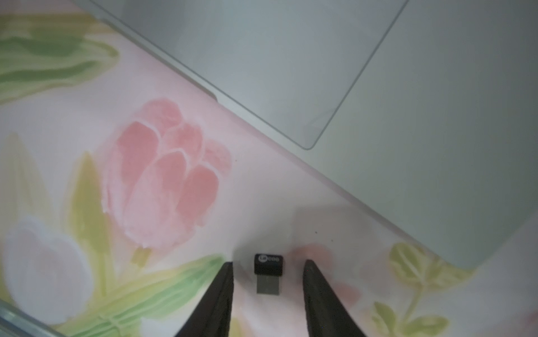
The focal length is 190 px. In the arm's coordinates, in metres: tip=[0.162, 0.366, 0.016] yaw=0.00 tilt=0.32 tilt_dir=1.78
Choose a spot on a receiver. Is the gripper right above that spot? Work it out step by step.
Receiver: pixel (268, 264)
Where the gripper would land: (267, 272)
Gap right in the image ≈ 0.000 m
Gap up in the image ≈ 0.004 m
Image right, in the arm's axes = (cos(yaw), sin(yaw)) = (cos(0.00), sin(0.00)) = (1.000, 0.000)
Image up, in the arm's axes = (-sin(yaw), cos(yaw)) = (0.000, 1.000)
Move = gap right * image right + gap up * image up = 0.000 * (1.000, 0.000) + 0.004 * (0.000, 1.000) = (0.000, 0.004) m
Goal = tip + move = (0.162, 0.366) + (0.000, 0.004) = (0.162, 0.370) m
Distance to move = sqrt(0.000^2 + 0.004^2) = 0.004 m
Lined up (within 0.02 m)? 0.004 < 0.02, so yes
